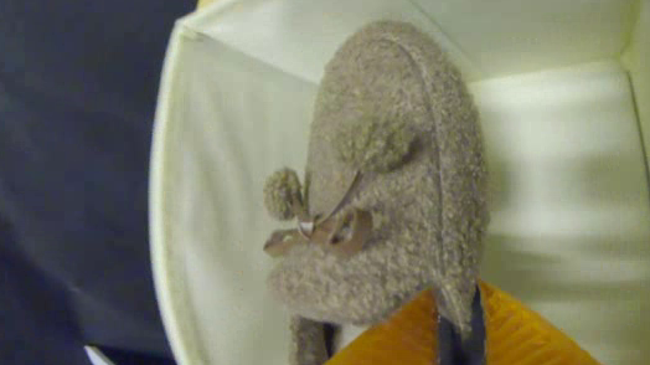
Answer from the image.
So how far away from us is point x=235, y=346 in this picture? Use inches. Leave out the unit.
Answer:
6.7
I'm trying to tell which is farther from the camera, point x=145, y=80 or point x=206, y=150.
Answer:
point x=145, y=80
Who's farther from the camera here, point x=470, y=299 or point x=557, y=165?
Answer:
point x=557, y=165
What depth would a depth sensor at the camera report for point x=494, y=270? Use inches. Leave out the unit.
Answer:
8.5
So how far away from us is point x=209, y=190 in this picture? Use inches. Leave out the unit.
Answer:
6.5
how far apart point x=557, y=165 and point x=235, y=346
Use inches. Leave out the unit.
Answer:
8.0
